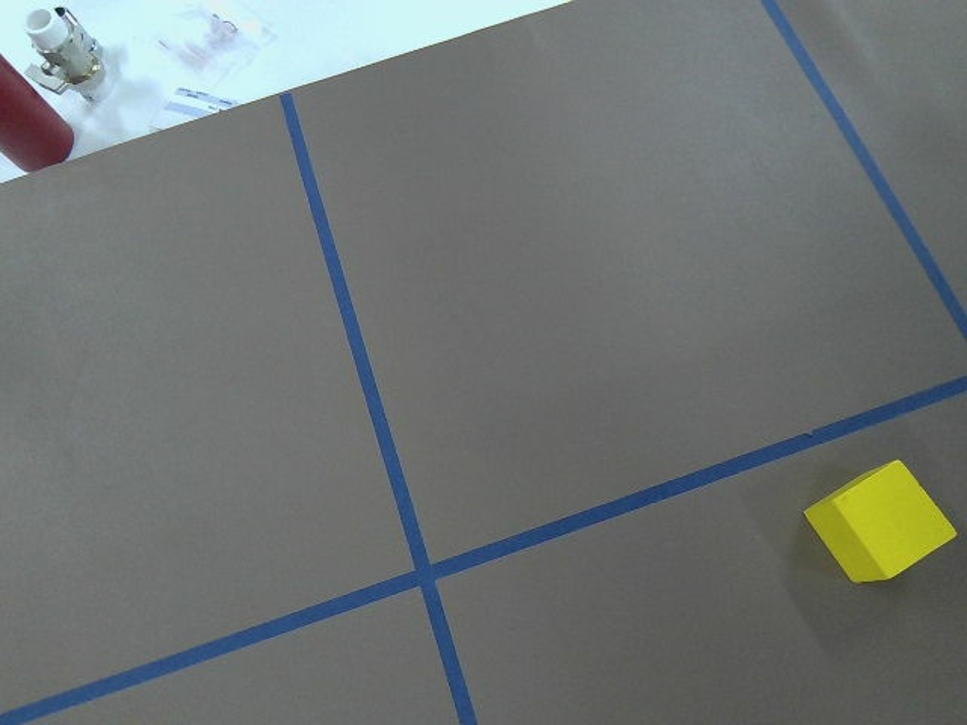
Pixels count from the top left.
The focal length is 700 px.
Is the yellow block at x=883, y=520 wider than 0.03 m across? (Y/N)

Y

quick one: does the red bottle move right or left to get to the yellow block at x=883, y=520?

right

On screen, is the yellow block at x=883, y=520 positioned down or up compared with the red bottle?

down

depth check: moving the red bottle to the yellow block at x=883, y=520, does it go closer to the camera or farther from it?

closer

